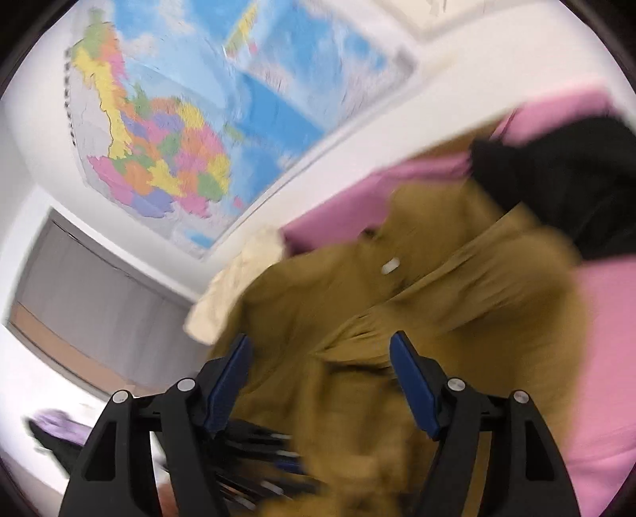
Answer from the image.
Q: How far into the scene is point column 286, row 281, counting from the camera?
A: 31.8 cm.
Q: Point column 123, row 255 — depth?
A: 125.4 cm.
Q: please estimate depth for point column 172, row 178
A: 50.5 cm.
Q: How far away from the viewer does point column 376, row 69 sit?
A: 20.2 cm.
